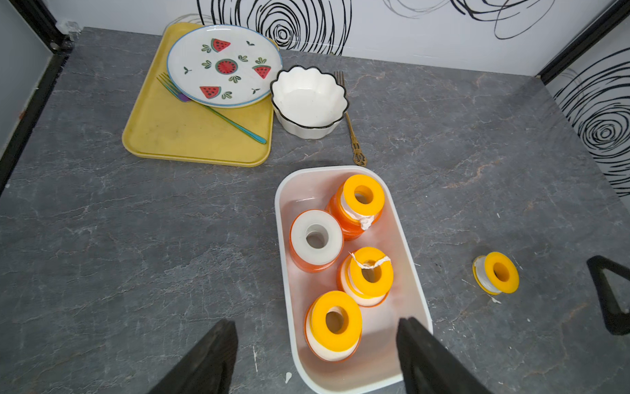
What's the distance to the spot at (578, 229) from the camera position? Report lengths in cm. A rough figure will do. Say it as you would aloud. forty-five centimetres
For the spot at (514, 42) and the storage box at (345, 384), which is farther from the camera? the spot at (514, 42)
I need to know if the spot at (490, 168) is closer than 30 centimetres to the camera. nope
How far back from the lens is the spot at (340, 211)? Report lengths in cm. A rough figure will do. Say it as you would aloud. thirty-one centimetres
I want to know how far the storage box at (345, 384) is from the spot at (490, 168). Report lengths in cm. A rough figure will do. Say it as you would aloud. forty-seven centimetres
